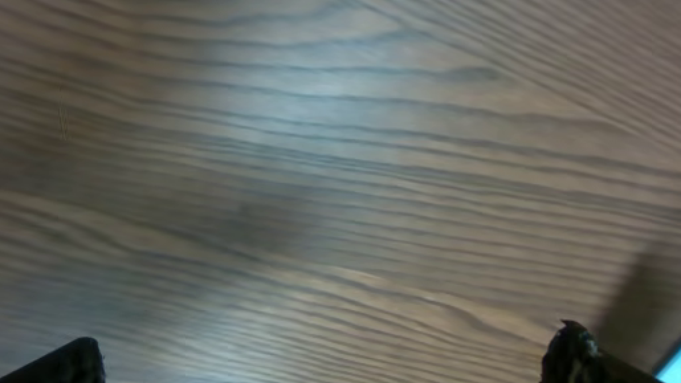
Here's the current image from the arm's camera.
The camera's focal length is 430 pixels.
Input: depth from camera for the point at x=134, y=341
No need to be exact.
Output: Approximately 19 cm.
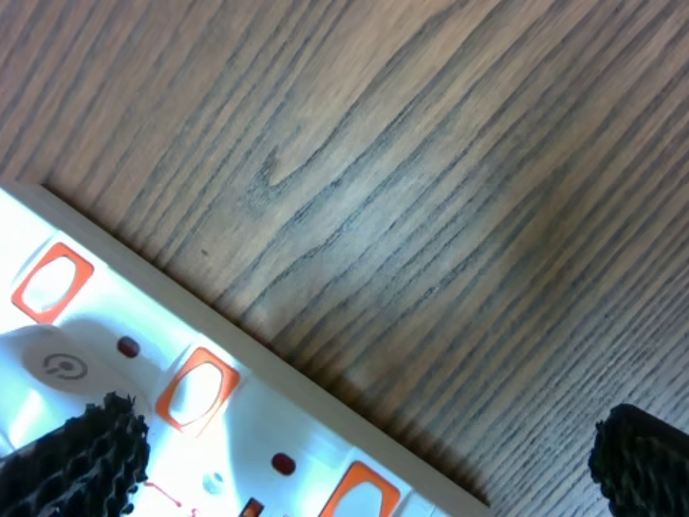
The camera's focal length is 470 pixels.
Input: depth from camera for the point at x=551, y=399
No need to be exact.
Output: Approximately 13 cm.
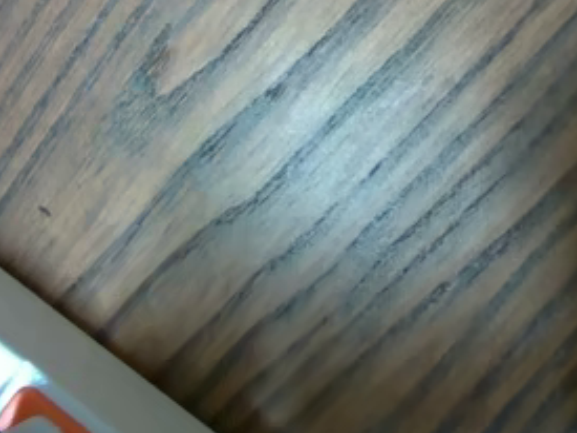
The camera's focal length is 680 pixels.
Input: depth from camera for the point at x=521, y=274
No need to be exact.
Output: Approximately 11 cm.
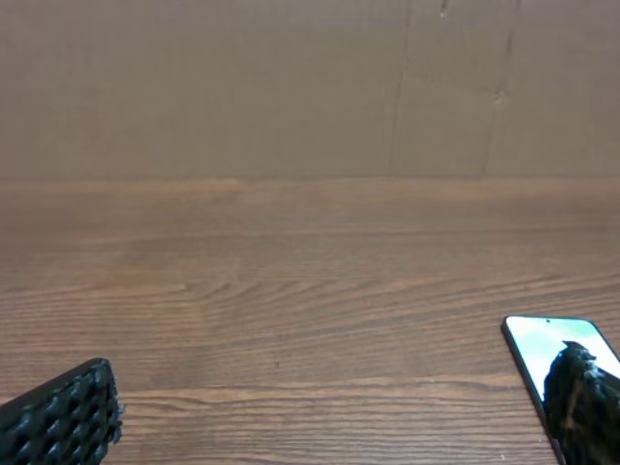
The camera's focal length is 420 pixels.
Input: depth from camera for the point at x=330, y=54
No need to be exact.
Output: Approximately 55 cm.
